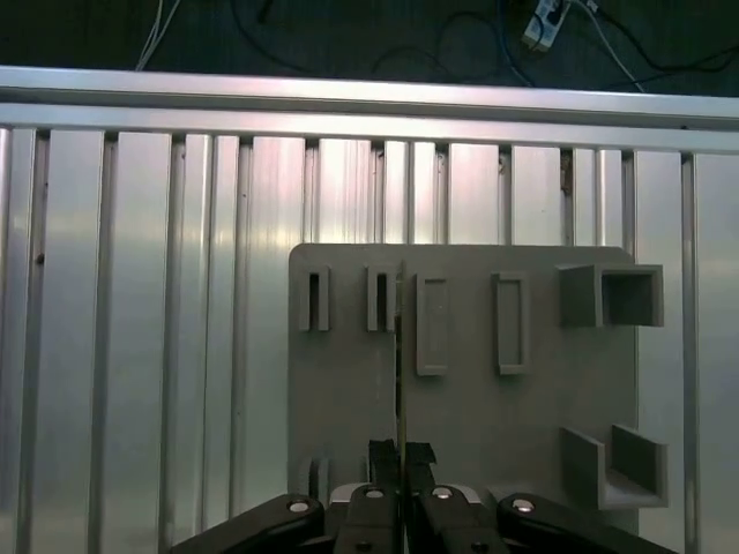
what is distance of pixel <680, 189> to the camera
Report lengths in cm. Estimated at 28.9 centimetres.
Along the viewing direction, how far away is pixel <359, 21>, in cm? Maybe 113.1 centimetres.
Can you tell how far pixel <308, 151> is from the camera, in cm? It's about 28.4 centimetres away.
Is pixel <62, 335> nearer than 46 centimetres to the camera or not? yes
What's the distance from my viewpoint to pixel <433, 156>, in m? About 0.282 metres.
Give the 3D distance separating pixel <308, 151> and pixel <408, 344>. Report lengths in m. Close to 0.133 metres.
